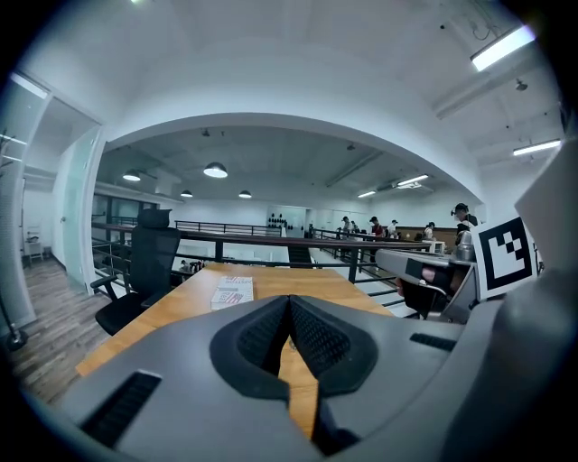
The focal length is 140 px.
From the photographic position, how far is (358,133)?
4.305 ft

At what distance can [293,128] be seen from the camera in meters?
1.37

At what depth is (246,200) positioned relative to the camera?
6.55 metres

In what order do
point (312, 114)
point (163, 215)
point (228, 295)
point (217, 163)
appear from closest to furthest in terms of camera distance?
1. point (228, 295)
2. point (163, 215)
3. point (312, 114)
4. point (217, 163)

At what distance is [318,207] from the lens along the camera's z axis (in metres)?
6.75

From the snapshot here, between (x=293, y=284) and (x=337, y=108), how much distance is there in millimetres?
1861

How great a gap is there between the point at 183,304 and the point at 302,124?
70.94 inches

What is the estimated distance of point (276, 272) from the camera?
100.4cm

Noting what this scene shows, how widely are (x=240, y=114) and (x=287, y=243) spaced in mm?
1409

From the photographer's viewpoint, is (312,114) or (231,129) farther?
(231,129)

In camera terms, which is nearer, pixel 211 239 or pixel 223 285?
pixel 223 285

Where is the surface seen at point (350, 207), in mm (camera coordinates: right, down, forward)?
(3270, -1238, 6998)

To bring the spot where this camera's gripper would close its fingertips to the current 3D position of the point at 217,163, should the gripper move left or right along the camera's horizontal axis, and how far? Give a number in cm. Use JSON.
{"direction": "left", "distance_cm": 166.6}

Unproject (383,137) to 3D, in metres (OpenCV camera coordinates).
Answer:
(1.155, -1.149, 1.317)

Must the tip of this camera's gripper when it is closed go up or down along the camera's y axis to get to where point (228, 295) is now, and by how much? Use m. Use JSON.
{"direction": "down", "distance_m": 0.230}

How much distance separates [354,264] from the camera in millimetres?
1374

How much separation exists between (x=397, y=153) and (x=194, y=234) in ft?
8.84

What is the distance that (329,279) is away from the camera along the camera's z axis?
96.4cm

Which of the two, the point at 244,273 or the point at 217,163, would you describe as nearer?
the point at 244,273

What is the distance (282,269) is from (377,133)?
6.263 feet

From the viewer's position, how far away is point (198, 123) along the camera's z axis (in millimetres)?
1158

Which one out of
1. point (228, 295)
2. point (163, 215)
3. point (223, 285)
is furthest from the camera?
point (163, 215)

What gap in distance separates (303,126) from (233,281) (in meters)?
1.64

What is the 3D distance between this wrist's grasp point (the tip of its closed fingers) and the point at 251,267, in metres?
1.03

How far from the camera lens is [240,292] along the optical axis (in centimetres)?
57.5

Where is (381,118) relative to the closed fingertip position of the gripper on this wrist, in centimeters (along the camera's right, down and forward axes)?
(120.3, -153.5, 120.7)

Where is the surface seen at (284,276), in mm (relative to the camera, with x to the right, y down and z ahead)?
(-44, 336, 955)
